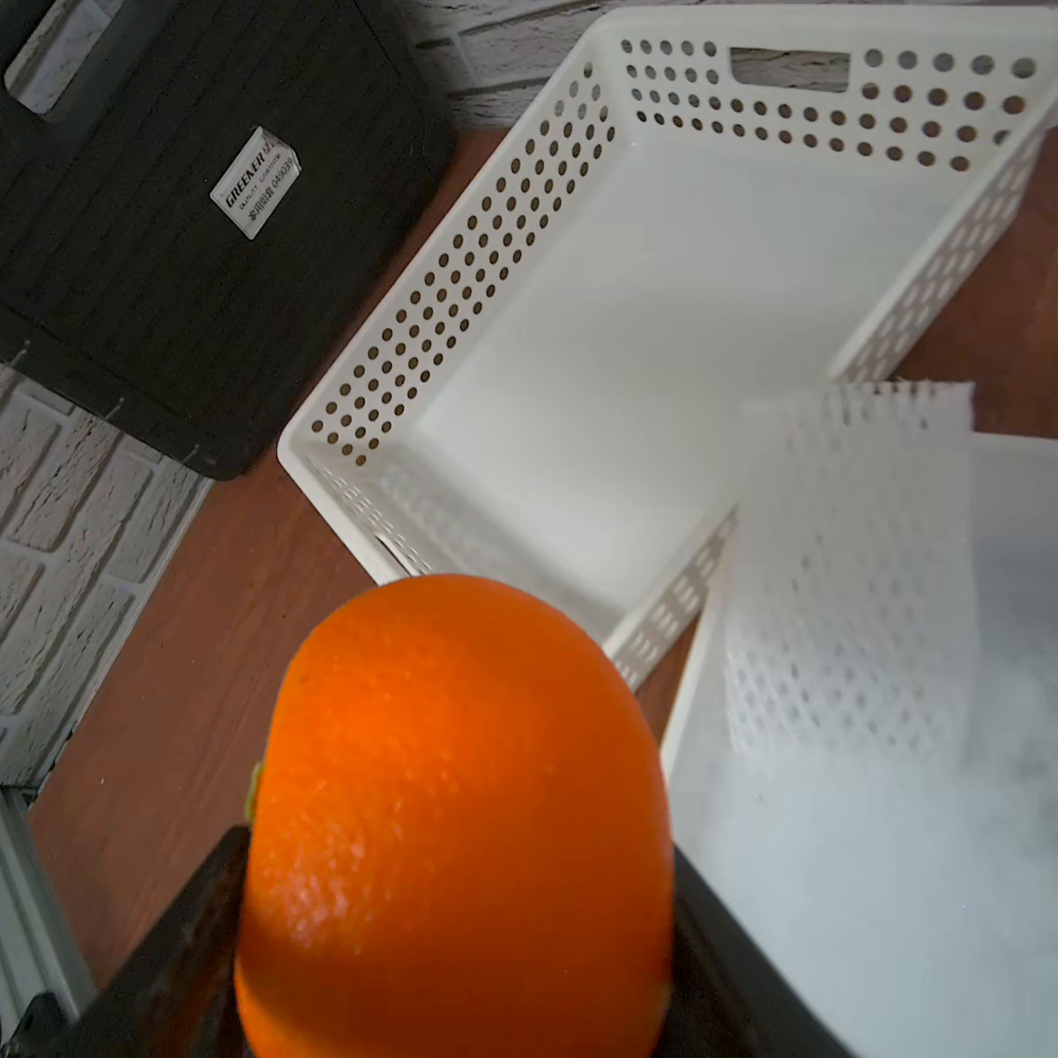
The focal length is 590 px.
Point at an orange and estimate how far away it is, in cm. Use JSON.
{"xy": [458, 887], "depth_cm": 6.4}
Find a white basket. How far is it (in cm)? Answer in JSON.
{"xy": [717, 248], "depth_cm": 35.9}
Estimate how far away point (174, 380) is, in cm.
45.8
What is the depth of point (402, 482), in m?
0.431
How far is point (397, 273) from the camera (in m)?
0.519
